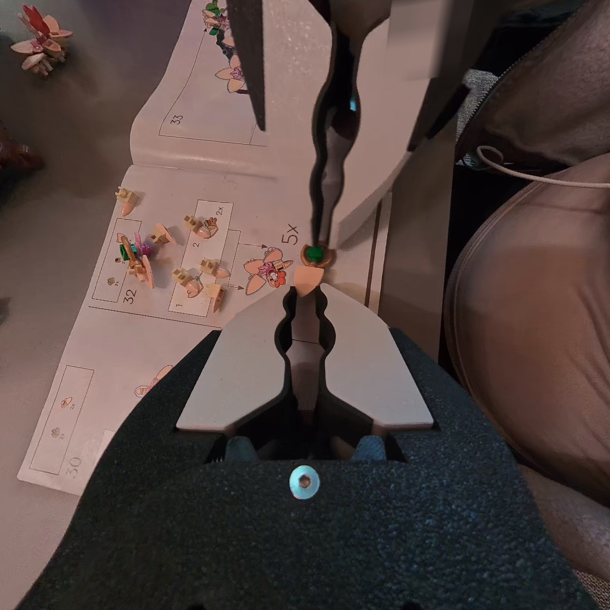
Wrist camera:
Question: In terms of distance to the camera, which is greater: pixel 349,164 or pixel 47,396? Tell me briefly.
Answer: Pixel 47,396, it's more distant.

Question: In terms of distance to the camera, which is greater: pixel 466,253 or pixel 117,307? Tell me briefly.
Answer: Pixel 466,253, it's more distant.

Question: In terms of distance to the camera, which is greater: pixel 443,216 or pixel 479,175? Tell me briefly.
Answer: Pixel 479,175, it's more distant.

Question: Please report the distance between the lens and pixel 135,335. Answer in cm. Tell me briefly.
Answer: Maybe 15.1 centimeters.

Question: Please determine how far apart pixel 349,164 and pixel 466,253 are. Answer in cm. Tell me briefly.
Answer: Around 17.9 centimeters, point to point.

